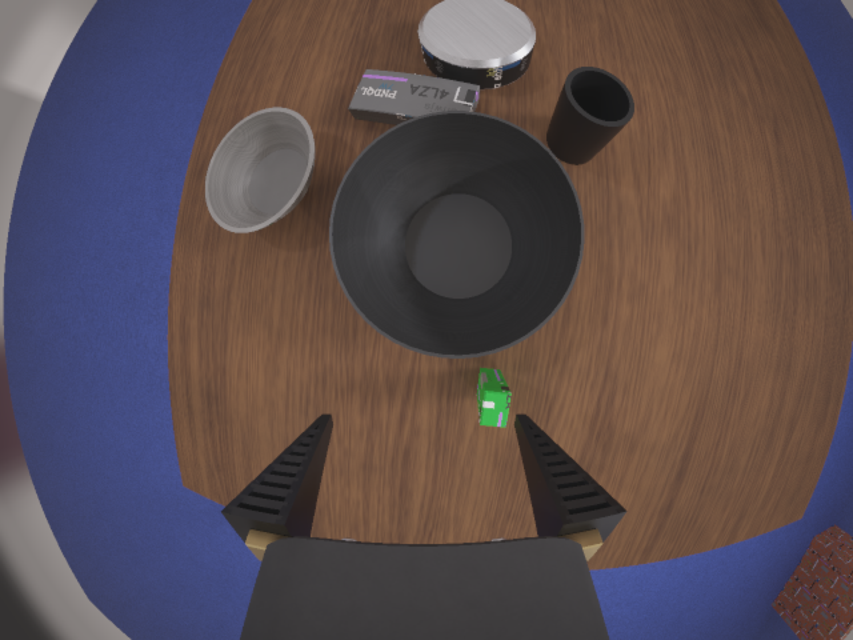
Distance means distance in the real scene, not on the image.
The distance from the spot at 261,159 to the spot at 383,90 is 0.11 m.
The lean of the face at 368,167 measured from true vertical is 9°.
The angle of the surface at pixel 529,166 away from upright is 17°.
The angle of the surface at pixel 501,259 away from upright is 89°.
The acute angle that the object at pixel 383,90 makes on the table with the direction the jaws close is 17°.
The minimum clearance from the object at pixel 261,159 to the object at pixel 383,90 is 0.03 m.
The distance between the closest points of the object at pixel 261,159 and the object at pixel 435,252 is 0.04 m.
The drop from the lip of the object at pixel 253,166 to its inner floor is 0.03 m.
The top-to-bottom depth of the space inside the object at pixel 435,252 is 0.06 m.
